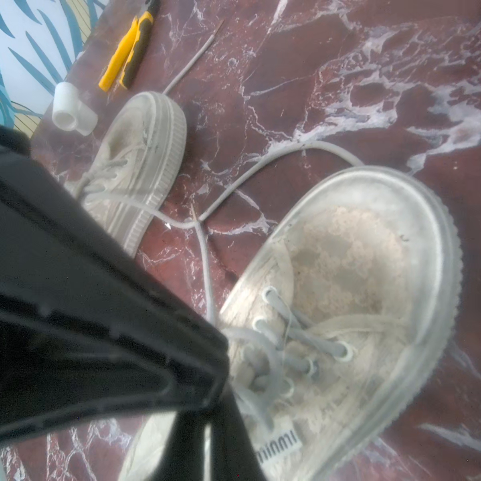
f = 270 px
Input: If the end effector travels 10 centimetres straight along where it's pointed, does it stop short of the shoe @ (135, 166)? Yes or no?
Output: Yes
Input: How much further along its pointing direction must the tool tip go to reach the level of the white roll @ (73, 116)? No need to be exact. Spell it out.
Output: Thirty-six centimetres
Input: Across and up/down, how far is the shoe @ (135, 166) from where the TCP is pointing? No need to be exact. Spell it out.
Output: Left: seven centimetres / up: three centimetres
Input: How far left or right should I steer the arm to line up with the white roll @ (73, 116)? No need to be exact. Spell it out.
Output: Left: nineteen centimetres
